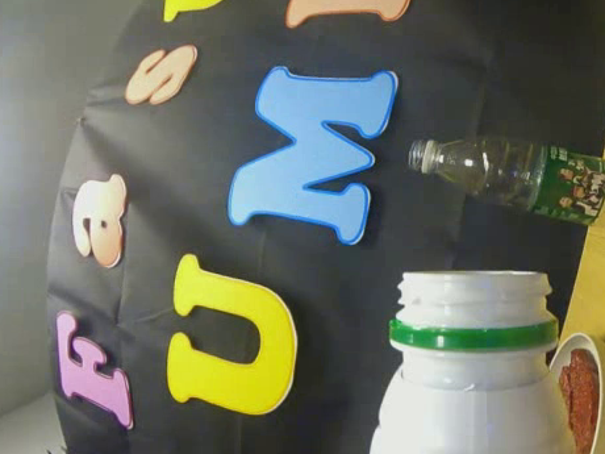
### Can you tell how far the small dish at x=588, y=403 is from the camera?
8.6 in

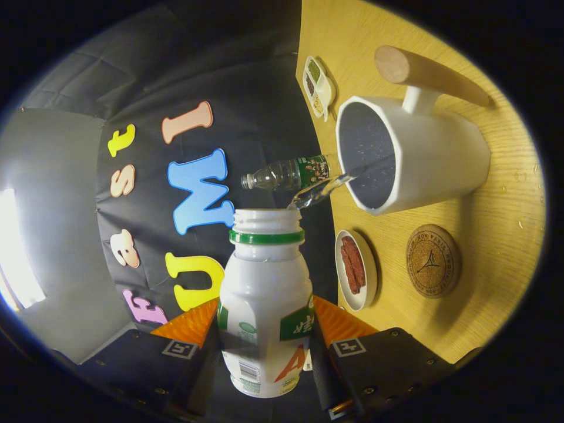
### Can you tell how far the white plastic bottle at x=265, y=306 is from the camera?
3.3 in

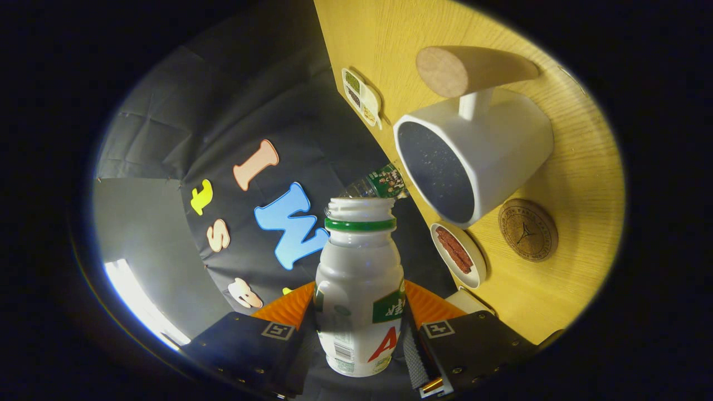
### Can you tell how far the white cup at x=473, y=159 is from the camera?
2.1 in

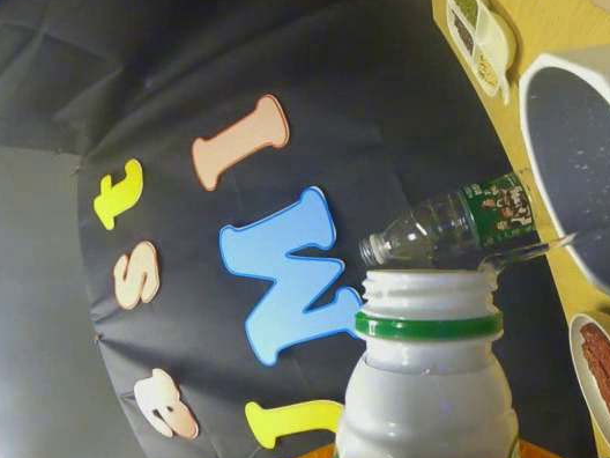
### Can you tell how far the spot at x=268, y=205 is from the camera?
34.8 in

